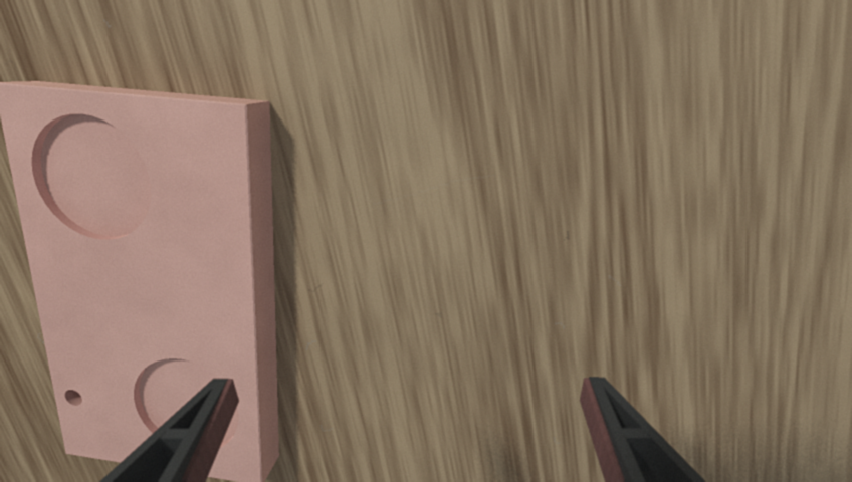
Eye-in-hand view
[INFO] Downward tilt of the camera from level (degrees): 70
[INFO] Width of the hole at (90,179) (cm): 4.6
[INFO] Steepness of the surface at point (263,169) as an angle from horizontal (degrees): 90
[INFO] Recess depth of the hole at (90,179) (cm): 0.4
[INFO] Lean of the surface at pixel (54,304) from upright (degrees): 90
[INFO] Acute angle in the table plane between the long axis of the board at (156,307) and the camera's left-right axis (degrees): 86
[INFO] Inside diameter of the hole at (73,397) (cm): 0.8
